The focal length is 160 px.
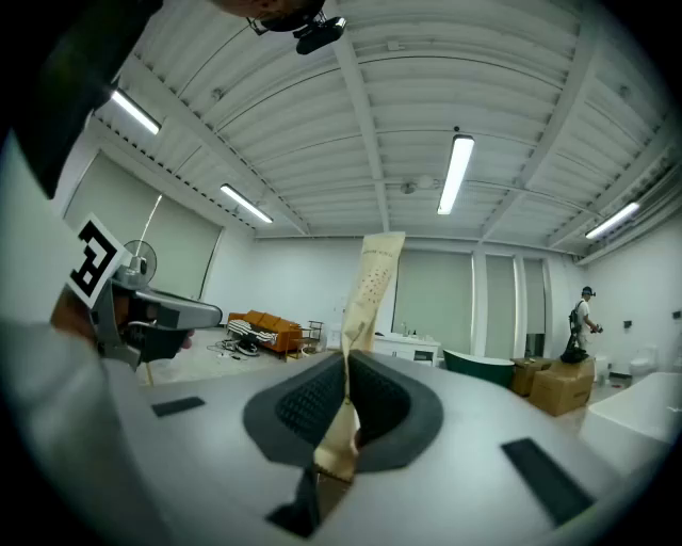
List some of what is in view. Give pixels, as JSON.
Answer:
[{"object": "tube", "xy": [367, 294]}]

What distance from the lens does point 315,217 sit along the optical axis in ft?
11.382

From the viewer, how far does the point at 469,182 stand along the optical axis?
5.490 feet

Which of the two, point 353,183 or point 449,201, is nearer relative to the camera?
point 449,201

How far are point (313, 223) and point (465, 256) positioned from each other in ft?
11.440

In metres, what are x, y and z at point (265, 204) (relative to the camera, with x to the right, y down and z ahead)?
(-1.738, -1.461, 3.170)

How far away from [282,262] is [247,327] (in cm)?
186.0

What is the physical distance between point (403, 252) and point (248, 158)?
10.874ft

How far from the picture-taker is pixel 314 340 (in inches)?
122.58

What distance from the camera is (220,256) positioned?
12.245 ft

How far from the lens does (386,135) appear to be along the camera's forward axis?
1437mm

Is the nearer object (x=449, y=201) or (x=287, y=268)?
(x=449, y=201)

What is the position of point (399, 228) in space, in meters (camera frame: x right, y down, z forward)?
(1.121, -0.875, 3.193)

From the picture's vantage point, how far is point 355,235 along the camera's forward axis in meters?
3.525

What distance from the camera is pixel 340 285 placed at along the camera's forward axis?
3494mm

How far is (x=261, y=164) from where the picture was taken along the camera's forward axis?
2.071 meters

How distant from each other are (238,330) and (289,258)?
7.076 feet

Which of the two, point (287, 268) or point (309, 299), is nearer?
point (309, 299)
